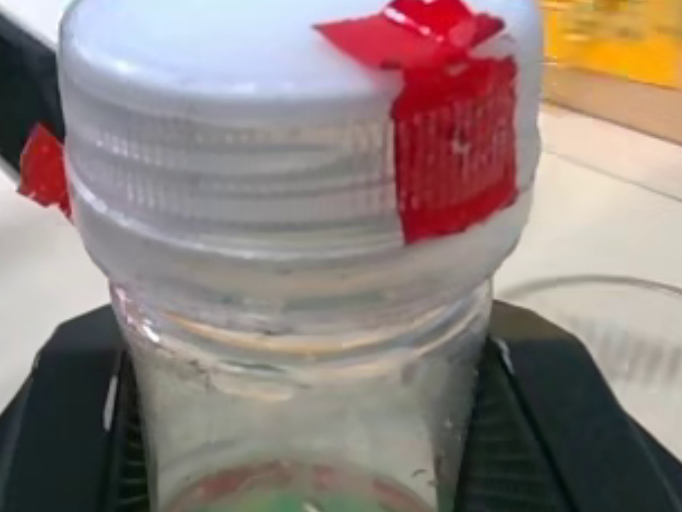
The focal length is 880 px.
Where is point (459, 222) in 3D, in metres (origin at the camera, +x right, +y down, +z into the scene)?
(0.008, -0.002, 0.064)

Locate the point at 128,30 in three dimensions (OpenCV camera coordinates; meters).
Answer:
(-0.015, -0.016, 0.062)

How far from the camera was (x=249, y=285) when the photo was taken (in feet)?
0.206

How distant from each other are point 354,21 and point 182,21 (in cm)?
1.2

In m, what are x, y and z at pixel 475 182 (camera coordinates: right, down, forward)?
(0.009, -0.005, 0.064)

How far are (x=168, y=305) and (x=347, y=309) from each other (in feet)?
0.045

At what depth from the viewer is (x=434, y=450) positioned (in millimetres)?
81

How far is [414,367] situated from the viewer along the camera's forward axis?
0.239ft

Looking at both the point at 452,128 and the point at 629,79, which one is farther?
the point at 629,79

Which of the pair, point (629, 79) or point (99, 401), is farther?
point (629, 79)

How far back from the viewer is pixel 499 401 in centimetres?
7.6

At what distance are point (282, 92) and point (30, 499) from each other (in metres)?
0.033

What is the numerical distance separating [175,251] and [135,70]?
0.043ft

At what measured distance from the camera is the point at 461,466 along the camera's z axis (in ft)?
0.279

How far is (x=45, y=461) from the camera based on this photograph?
0.062m

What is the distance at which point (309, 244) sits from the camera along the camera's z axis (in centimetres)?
6.1

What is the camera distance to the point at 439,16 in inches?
2.45

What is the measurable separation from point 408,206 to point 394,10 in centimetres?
1.4

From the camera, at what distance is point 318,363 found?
0.069 m

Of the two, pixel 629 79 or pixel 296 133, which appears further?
pixel 629 79
